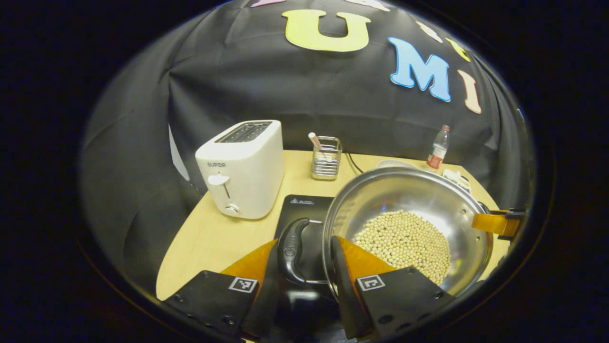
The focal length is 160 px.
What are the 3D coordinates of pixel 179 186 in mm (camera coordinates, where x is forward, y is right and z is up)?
(518, -573, -64)

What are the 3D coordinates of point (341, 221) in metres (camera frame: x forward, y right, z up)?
(0.185, 0.048, -0.070)

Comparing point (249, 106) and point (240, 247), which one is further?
point (249, 106)

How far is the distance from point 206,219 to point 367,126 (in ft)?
2.054

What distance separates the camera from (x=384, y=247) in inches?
6.78

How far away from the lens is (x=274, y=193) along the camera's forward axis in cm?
35.3

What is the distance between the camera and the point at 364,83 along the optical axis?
425mm

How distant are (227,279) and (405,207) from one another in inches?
11.10

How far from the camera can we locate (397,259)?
0.150 metres

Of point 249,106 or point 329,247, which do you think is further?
point 249,106

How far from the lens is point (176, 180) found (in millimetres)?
499

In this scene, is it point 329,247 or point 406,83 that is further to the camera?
point 406,83

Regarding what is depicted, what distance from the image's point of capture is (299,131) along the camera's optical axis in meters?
0.554

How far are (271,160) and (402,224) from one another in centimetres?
29.3

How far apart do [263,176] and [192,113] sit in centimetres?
50.7

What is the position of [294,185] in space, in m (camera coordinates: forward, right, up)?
(0.427, -0.028, -0.035)

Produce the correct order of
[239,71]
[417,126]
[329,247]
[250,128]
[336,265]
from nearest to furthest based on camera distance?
[336,265] → [329,247] → [250,128] → [239,71] → [417,126]

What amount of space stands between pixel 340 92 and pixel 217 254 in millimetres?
630

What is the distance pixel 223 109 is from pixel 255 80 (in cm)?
17.1

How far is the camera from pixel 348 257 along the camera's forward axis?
9.8cm

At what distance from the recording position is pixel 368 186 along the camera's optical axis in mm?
212

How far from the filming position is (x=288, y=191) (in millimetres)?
401

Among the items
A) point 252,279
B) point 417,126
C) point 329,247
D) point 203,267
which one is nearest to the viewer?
point 252,279
